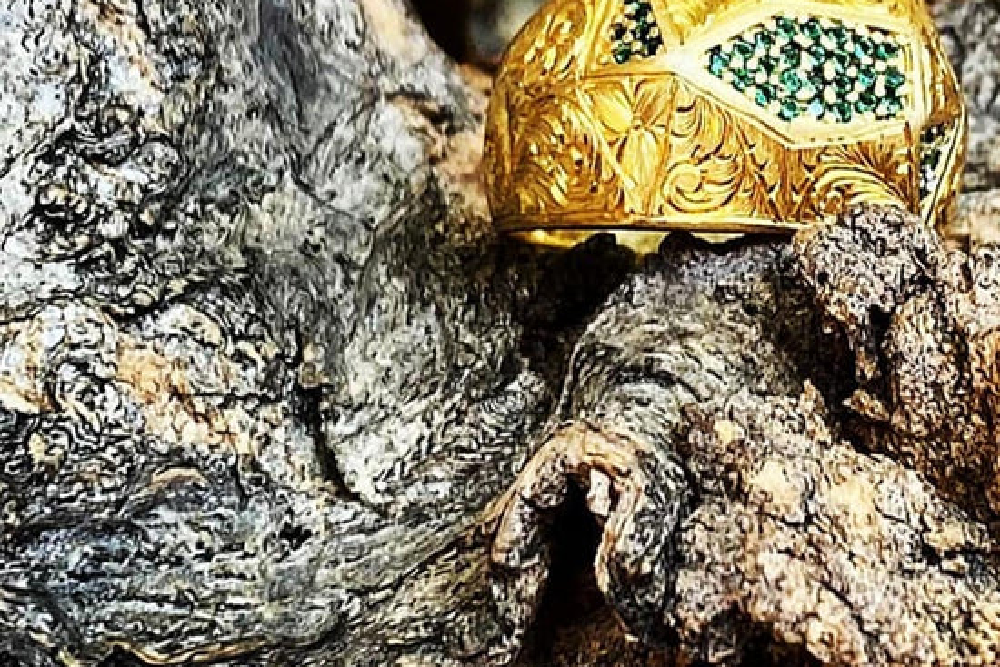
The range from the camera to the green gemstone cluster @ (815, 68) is 127 mm.
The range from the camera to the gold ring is 124 mm.
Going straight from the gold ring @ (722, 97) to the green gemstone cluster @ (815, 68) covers 5 mm.
